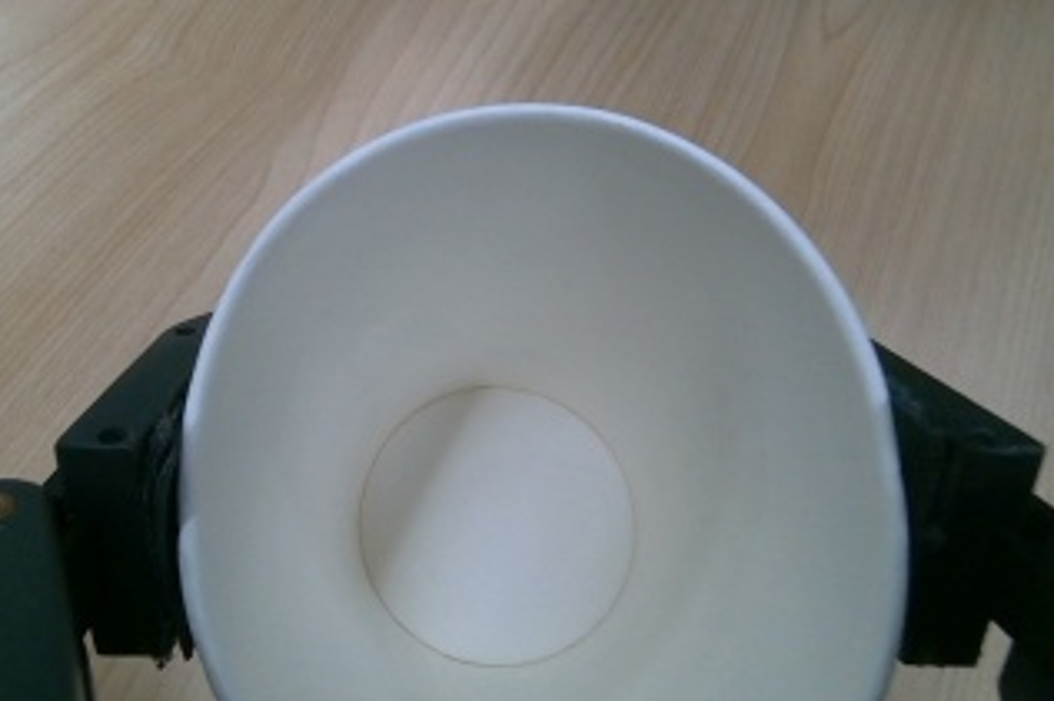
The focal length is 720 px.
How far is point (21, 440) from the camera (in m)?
0.171
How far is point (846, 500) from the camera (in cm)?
7.3
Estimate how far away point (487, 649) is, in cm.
11.4
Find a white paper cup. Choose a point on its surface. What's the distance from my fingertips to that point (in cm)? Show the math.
Where the fingertips would meet: pixel (490, 393), depth: about 11.4 cm
White paper cup: pixel (543, 533), depth: about 12.2 cm
Ahead = object depth - fingertip depth = 12.2 - 11.4 = 0.8 cm
Right of the fingertips: about 1.0 cm
Down from the fingertips: about 2.4 cm
Total distance = sqrt(ahead^2 + right^2 + down^2) = sqrt(0.8^2 + 1.0^2 + 2.4^2) = 2.7 cm
